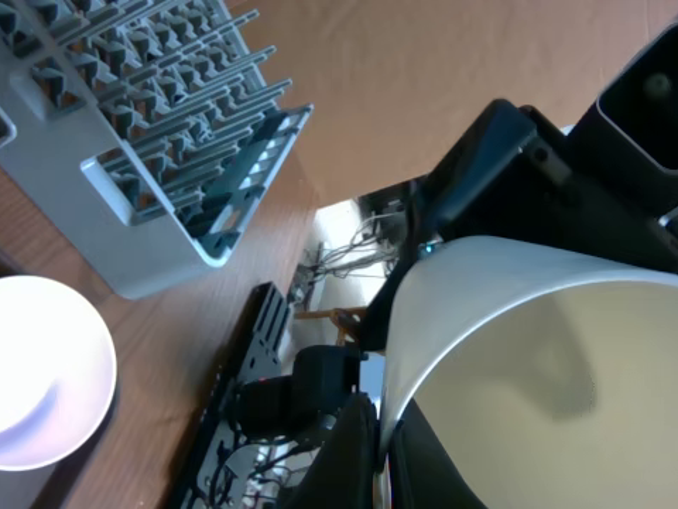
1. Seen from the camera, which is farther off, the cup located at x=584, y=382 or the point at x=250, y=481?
point at x=250, y=481
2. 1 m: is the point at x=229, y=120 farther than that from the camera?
No.
